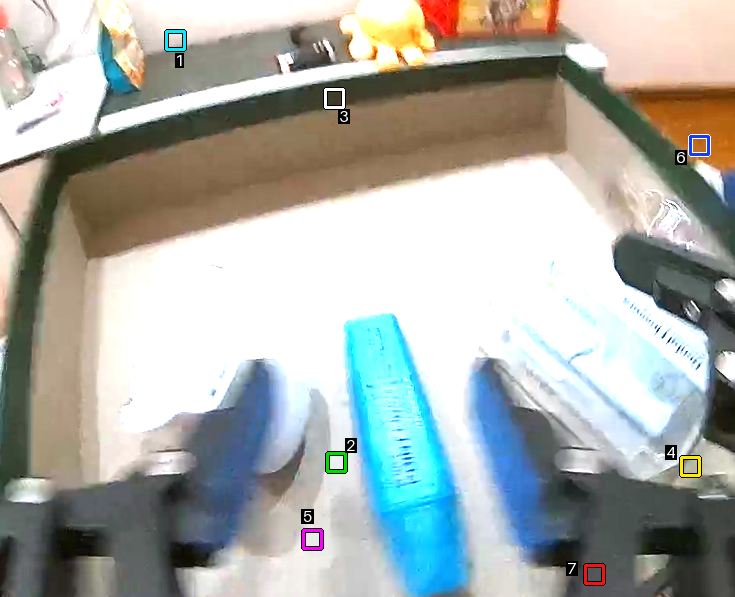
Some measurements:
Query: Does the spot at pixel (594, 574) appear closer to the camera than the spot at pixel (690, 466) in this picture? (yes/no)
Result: yes
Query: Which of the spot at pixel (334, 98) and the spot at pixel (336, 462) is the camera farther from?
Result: spot at pixel (334, 98)
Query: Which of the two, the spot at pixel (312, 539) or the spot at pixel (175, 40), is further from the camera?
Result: spot at pixel (175, 40)
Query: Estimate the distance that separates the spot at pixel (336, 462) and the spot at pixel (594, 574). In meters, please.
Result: 0.117
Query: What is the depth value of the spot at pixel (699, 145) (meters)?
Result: 1.410
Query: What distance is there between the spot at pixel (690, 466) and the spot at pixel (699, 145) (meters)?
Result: 1.797
